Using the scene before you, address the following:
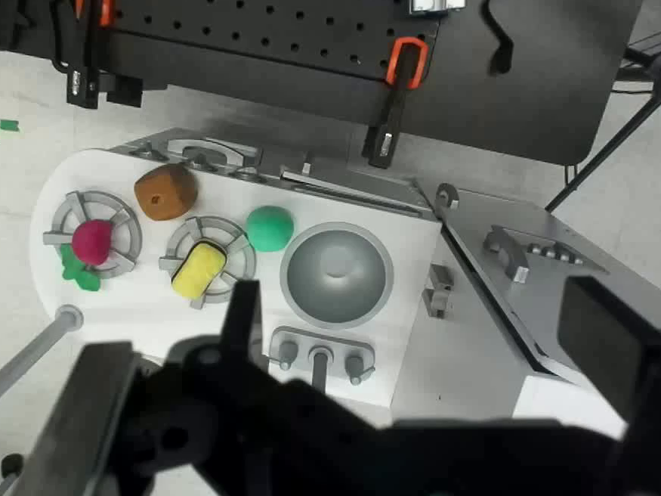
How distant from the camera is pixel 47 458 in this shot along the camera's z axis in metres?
0.087

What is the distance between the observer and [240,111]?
1.198 meters

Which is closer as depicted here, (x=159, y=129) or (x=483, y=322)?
(x=483, y=322)

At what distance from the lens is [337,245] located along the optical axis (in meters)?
0.794

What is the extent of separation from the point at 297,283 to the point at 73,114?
744 millimetres

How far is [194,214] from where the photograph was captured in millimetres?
791

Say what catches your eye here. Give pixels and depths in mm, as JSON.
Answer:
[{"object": "yellow plushie", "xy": [200, 269], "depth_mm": 740}, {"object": "black table", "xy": [285, 67], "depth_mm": 478}, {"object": "round sink bowl", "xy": [335, 301], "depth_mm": 817}]

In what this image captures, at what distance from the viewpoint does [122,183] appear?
783 mm

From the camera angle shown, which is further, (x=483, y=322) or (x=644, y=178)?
(x=644, y=178)

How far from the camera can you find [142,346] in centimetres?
85.3

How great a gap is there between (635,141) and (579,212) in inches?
6.90

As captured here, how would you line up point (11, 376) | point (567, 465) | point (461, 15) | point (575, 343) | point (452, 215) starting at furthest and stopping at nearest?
point (452, 215) > point (11, 376) > point (461, 15) > point (575, 343) > point (567, 465)

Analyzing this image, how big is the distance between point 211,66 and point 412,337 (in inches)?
19.17

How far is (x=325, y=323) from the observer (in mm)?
813

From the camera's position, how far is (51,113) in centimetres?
121.2

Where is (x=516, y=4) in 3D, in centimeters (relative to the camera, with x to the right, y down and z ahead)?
(15.1, -19.7, 45.3)

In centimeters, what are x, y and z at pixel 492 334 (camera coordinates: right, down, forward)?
(14.0, 7.5, 48.7)

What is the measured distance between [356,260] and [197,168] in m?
0.263
